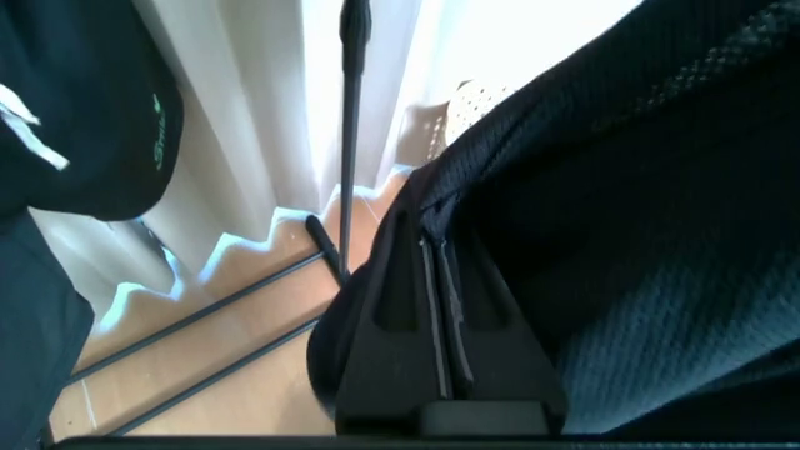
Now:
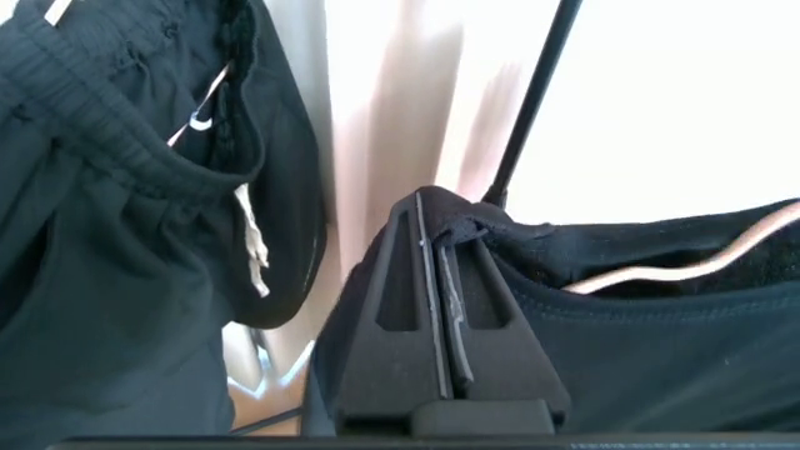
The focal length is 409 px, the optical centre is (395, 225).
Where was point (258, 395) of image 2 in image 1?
[175, 297]
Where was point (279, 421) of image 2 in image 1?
[203, 317]
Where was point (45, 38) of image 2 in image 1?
out of view
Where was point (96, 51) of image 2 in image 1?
out of view
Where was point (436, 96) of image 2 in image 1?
out of view
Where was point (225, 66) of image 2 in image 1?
out of view
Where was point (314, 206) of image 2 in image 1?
[131, 52]
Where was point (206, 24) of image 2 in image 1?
out of view
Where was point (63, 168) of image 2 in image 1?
out of view
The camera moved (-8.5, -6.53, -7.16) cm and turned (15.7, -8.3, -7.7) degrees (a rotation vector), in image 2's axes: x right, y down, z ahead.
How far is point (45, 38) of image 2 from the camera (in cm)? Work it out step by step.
Same point in image 1: out of view, so can't triangulate
Depth by eye ≈ 18.0 cm
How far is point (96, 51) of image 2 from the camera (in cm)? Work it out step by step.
Same point in image 1: out of view, so can't triangulate
Depth by eye ≈ 24.4 cm
